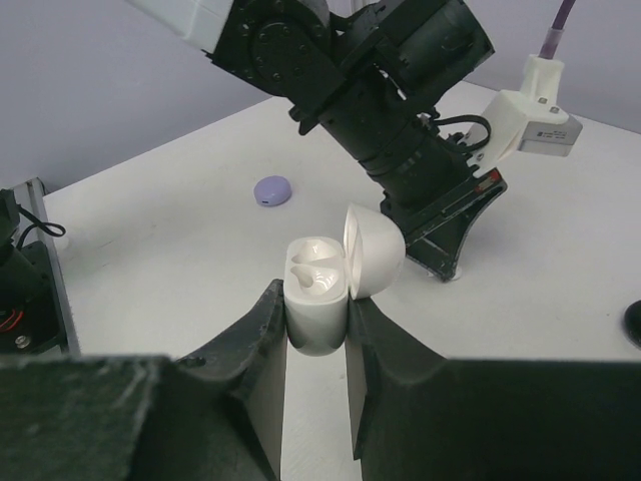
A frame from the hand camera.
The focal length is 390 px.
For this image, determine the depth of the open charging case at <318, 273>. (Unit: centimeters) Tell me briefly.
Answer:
12.8 cm from the camera.
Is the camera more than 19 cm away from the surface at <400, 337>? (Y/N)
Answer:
N
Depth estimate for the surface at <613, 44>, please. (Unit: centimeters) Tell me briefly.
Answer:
51.0 cm, roughly.
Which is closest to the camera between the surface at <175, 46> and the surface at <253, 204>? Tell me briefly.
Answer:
It looks like the surface at <253, 204> is nearer.
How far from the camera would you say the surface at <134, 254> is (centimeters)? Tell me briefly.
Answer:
The depth is 48.4 cm.
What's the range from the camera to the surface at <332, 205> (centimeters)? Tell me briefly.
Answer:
Estimated at 49.5 cm.
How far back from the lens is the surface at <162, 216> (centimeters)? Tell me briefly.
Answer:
The surface at <162, 216> sits about 53.2 cm away.
